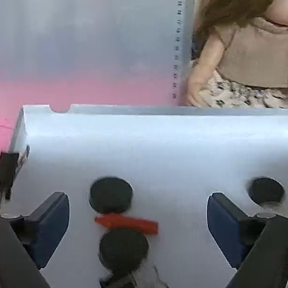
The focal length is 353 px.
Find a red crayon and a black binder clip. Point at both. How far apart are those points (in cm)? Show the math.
Red crayon: pixel (125, 223), depth ~ 24.0 cm
Black binder clip: pixel (5, 169), depth ~ 23.9 cm
Offset across the image ~ 9.4 cm
Depth offset = 24.0 - 23.9 = 0.1 cm
Total distance = sqrt(offset across the image**2 + depth offset**2) = sqrt(9.4**2 + 0.1**2) = 9.4 cm
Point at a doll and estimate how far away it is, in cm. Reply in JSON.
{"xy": [260, 24], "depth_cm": 37.2}
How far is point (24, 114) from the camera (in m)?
0.318
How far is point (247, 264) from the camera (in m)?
0.074
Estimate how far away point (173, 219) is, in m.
0.260
